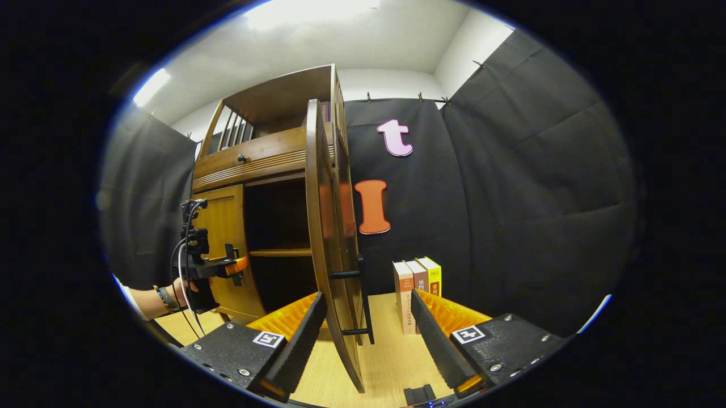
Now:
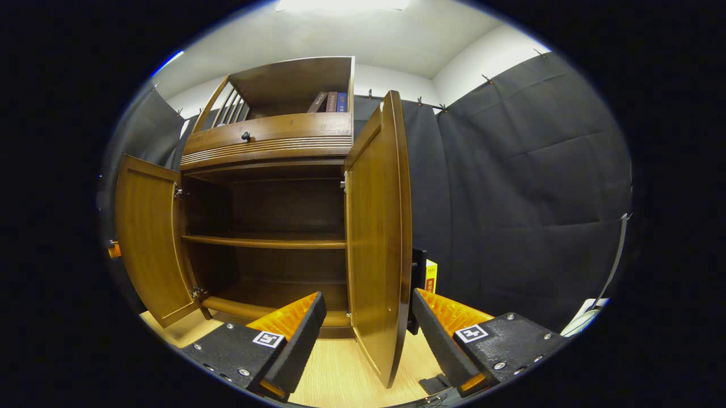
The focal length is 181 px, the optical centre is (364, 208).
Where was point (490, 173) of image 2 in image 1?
[502, 162]
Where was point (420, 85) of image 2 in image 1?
[420, 81]
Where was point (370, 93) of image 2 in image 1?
[368, 96]
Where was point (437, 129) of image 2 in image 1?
[442, 123]
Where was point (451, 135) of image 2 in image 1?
[458, 128]
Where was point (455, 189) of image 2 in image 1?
[469, 184]
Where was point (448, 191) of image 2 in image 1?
[463, 186]
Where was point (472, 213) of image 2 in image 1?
[489, 208]
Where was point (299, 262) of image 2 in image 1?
[315, 269]
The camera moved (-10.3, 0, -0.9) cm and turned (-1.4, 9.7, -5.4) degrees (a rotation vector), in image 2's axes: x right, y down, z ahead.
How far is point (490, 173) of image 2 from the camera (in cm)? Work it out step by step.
In image 1: (502, 162)
Lens distortion: too large to triangulate
Estimated depth ≈ 81.2 cm
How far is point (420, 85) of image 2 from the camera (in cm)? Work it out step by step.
In image 1: (420, 81)
Lens distortion: too large to triangulate
Estimated depth ≈ 162.9 cm
